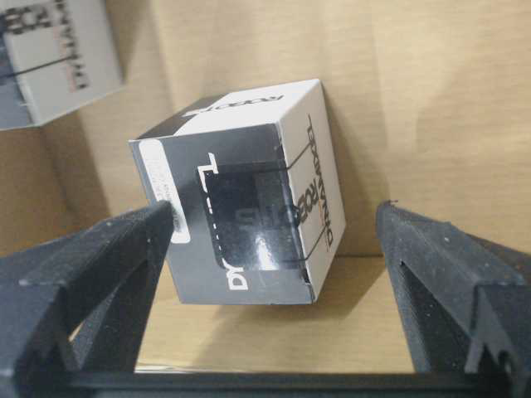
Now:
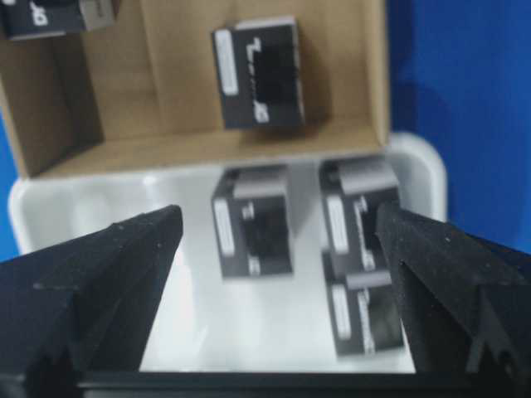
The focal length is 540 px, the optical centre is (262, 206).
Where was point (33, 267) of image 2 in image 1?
on the gripper
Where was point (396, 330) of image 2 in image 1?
out of view
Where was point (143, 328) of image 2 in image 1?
on the gripper
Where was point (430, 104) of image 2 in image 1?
out of view
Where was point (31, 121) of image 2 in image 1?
out of view
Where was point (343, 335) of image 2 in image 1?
out of view
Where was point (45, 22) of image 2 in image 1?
out of view
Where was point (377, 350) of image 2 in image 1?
out of view
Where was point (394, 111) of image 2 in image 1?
out of view
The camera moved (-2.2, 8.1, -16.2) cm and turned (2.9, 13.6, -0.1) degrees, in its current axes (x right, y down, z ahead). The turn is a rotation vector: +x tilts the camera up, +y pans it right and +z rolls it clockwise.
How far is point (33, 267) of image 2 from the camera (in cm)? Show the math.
In image 1: it moves with the camera, so can't triangulate
Estimated depth ≈ 10.0 cm
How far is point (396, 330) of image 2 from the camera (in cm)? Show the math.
In image 1: out of view, so can't triangulate
Estimated depth ≈ 36.7 cm
